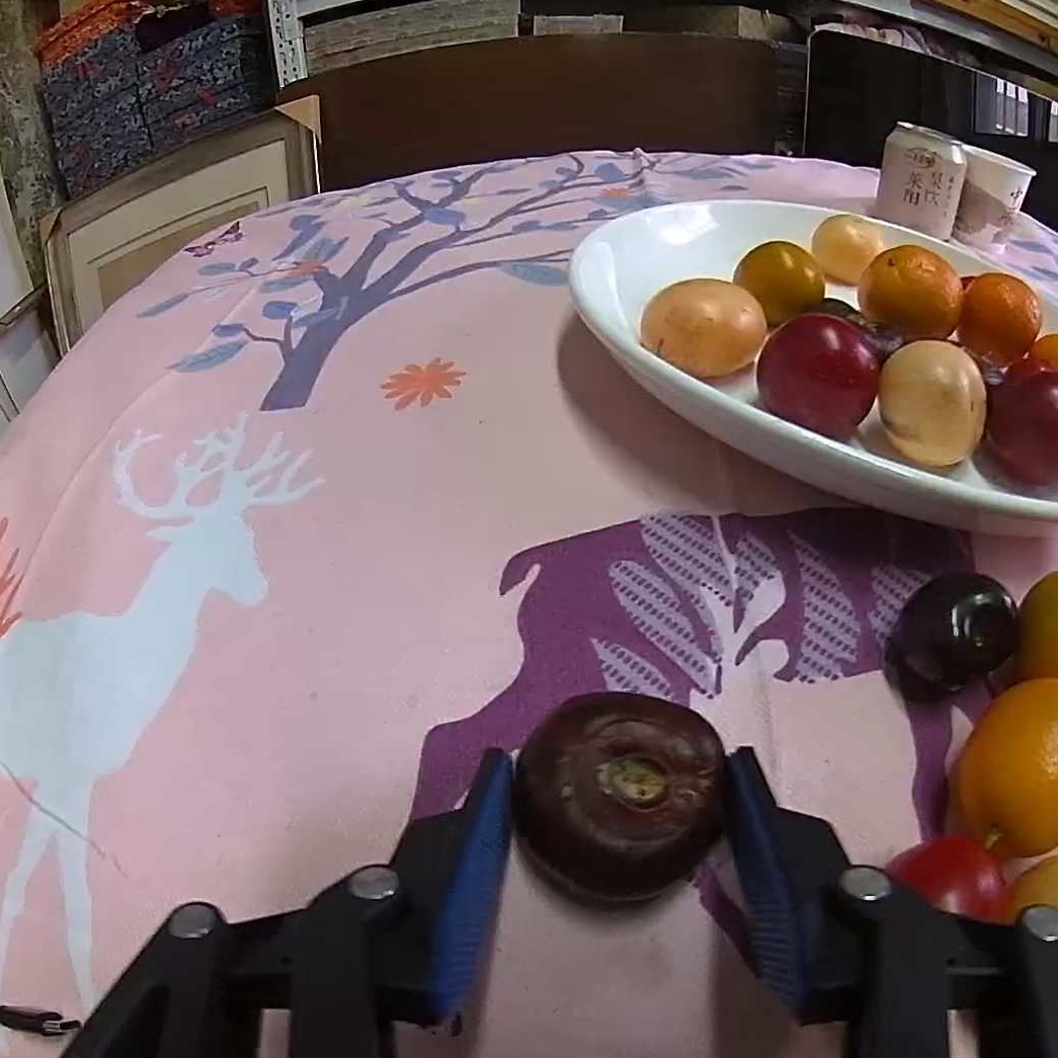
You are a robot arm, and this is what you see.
From the camera's view, which of left or right makes the statement 'the dark fruit @ (617, 789) lies to the ___ of the larger yellow fruit @ (1033, 770)' untrue? right
Does nudging the dark fruit @ (617, 789) on its right side, as the camera sees it, move it closer or farther, relative to the larger yellow fruit @ (1033, 770)? farther
